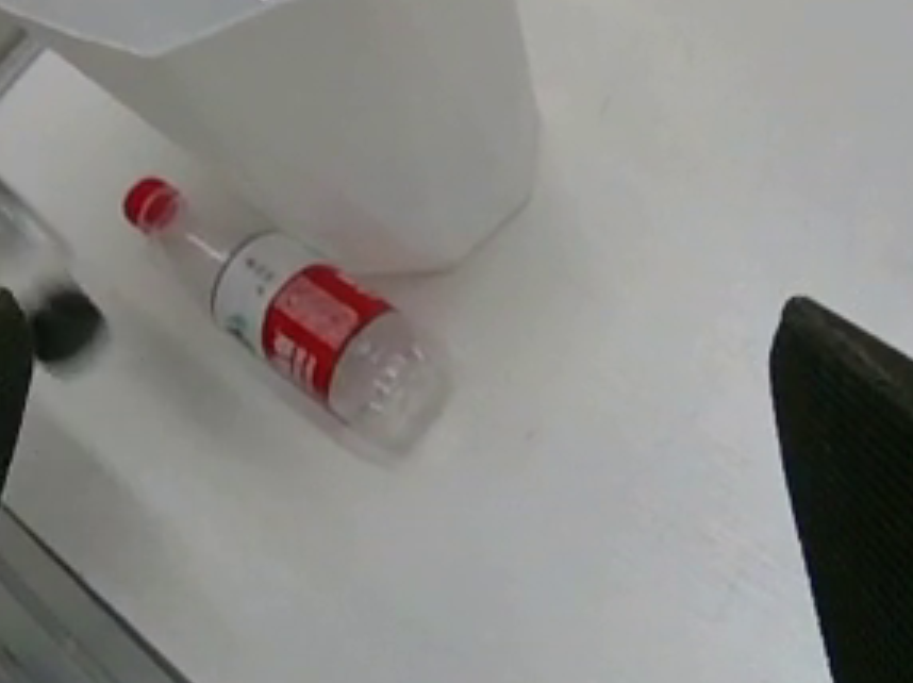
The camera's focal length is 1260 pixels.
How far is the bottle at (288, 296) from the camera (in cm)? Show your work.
Actual size ≈ 5.8 cm
Opposite edges: (249, 345), (317, 261)
Apparent size = √((317 − 249)² + (345 − 261)²) = 108 px
Distance = focal length × actual size / apparent size = 1260 × 5.8 / 108 = 67.7 cm
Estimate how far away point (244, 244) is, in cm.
69.0
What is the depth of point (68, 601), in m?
0.684
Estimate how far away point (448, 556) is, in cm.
63.6
